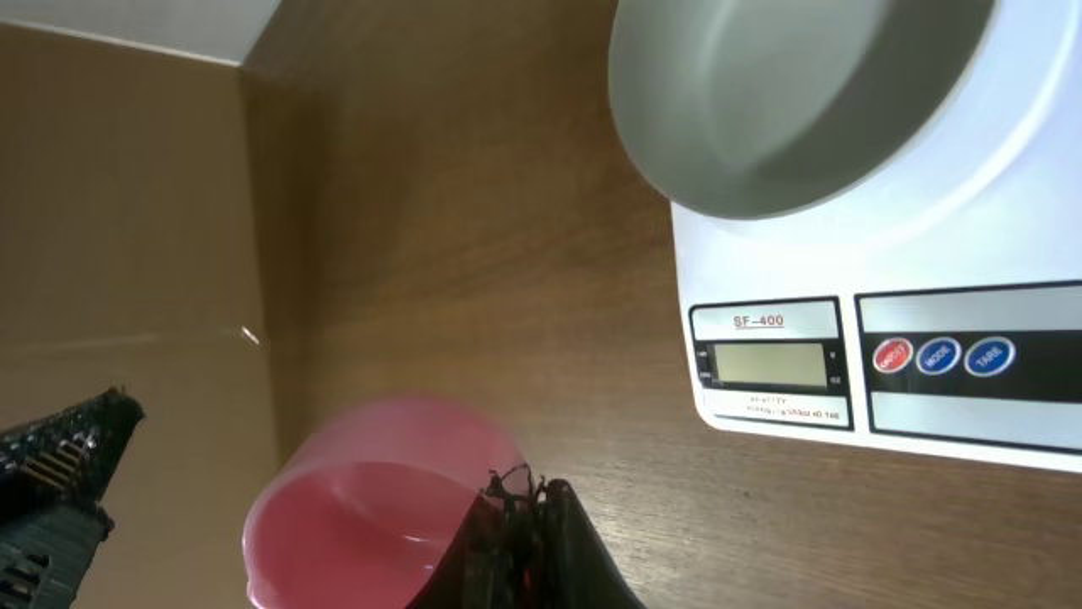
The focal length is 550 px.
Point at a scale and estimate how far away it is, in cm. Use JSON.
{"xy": [876, 200], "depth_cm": 19.3}
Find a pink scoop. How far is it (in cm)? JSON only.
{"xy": [359, 513], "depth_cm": 12.4}
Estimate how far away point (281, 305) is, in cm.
78.5
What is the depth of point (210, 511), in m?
0.779
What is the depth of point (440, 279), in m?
0.470
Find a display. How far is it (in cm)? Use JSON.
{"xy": [753, 362], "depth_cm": 24.8}
